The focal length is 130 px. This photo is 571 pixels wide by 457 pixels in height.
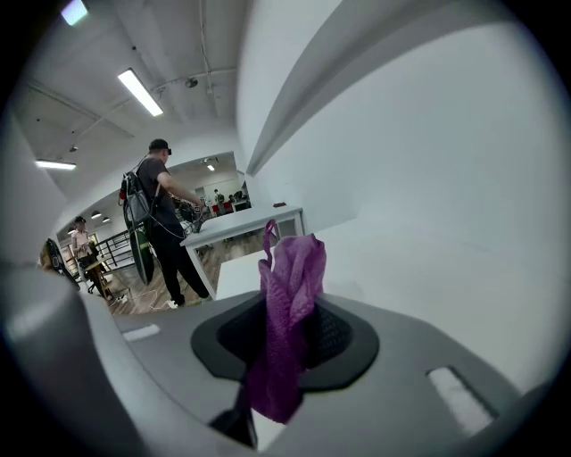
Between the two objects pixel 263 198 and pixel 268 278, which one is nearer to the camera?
pixel 268 278

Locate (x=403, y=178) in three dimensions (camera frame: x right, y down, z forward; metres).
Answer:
(0.354, -0.138, 0.322)

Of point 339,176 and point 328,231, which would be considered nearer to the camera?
point 328,231

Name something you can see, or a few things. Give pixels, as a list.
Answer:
- purple cloth (299,263)

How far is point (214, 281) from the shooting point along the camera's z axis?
61.95 inches

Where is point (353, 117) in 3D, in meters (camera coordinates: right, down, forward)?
(0.256, -0.412, 0.405)

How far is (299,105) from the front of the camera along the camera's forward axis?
0.67m

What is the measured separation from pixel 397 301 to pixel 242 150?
11.296ft

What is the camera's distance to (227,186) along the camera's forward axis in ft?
14.47

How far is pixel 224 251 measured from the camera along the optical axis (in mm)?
2465

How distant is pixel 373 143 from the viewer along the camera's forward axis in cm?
37.9

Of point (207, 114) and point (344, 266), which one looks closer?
point (344, 266)

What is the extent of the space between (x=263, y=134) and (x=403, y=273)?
1.34m

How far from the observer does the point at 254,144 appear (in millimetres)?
1390

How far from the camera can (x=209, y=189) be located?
4.22m

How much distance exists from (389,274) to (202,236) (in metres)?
1.07

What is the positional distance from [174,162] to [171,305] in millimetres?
3110

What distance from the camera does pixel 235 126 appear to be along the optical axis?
2.80m
